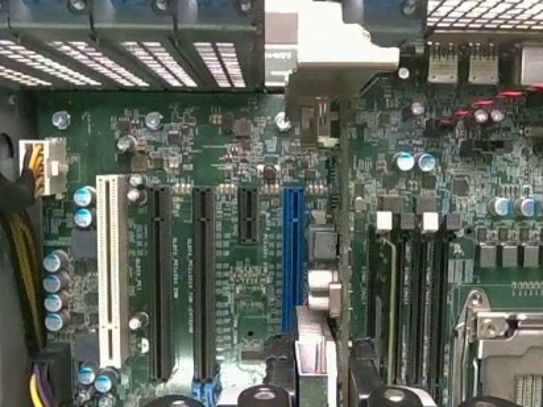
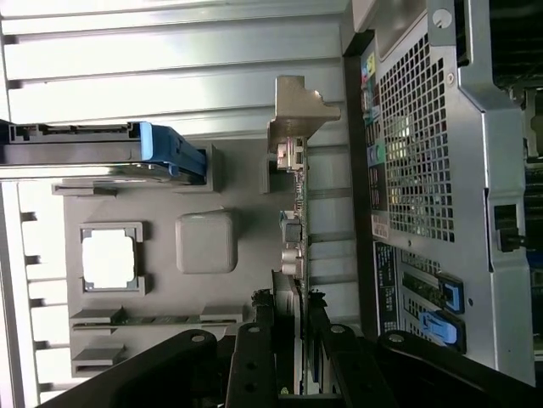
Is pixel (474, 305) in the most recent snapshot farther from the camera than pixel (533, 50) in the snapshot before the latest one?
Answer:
No
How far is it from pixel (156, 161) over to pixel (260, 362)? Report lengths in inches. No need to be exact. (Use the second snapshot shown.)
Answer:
4 in
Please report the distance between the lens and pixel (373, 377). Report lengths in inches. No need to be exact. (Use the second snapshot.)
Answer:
3 in
